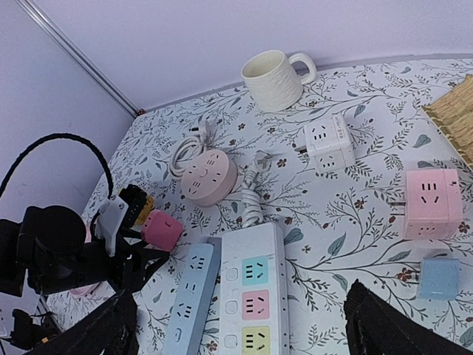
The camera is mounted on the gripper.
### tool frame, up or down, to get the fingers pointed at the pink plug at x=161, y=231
down

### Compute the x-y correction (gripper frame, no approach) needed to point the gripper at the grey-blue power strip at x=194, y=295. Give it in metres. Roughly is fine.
left 0.06 m / down 0.19 m

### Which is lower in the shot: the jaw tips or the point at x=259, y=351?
the point at x=259, y=351

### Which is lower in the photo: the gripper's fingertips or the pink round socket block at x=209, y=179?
the gripper's fingertips

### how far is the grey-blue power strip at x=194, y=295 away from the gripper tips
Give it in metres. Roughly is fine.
0.24 m

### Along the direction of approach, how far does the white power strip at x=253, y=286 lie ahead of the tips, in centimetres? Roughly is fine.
13 cm

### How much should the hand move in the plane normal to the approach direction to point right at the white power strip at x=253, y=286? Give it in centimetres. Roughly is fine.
right 2 cm / down 14 cm

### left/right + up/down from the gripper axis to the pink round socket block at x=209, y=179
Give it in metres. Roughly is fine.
left 0.05 m / down 0.09 m

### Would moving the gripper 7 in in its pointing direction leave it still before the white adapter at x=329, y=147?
yes

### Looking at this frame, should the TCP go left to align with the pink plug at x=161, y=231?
yes

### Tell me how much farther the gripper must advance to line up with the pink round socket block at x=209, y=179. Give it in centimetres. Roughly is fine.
31 cm

